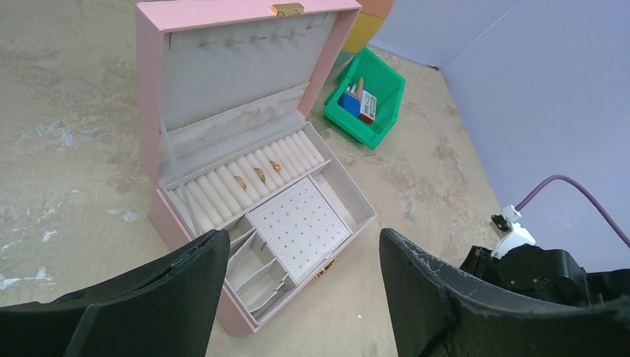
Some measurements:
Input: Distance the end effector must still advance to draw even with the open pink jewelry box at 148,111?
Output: 13 cm
